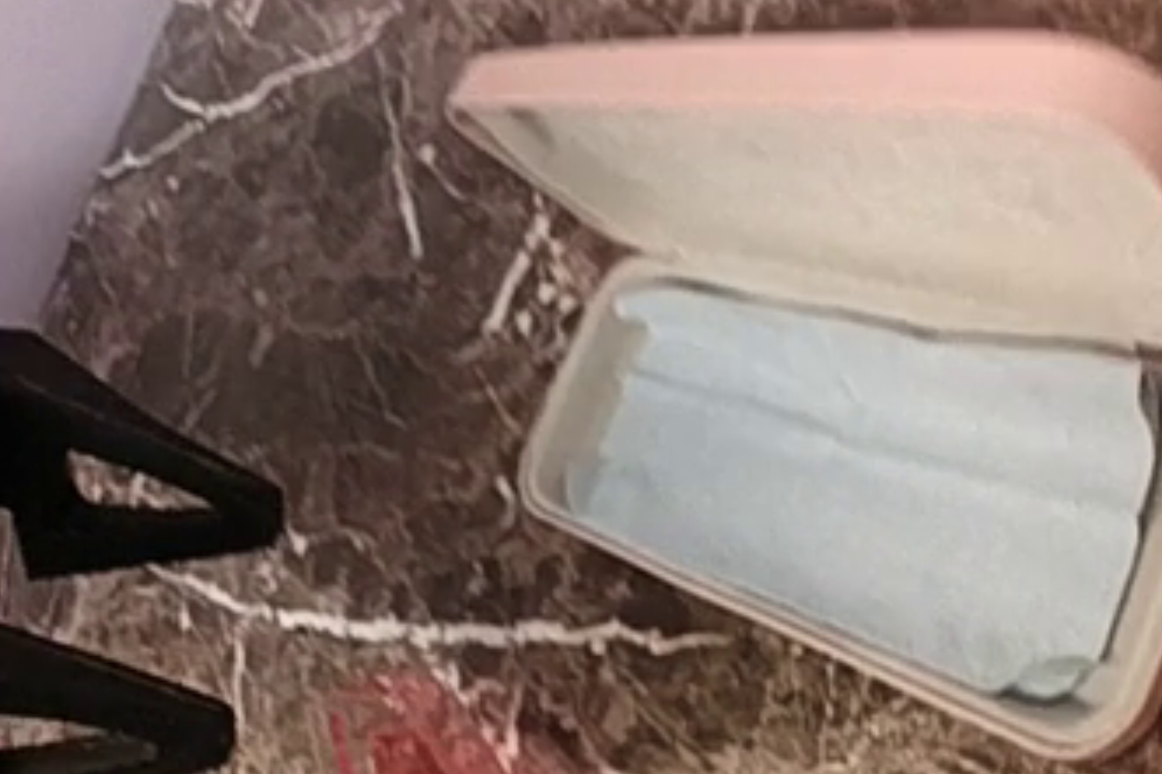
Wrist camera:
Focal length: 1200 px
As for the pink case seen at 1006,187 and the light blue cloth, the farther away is the light blue cloth.
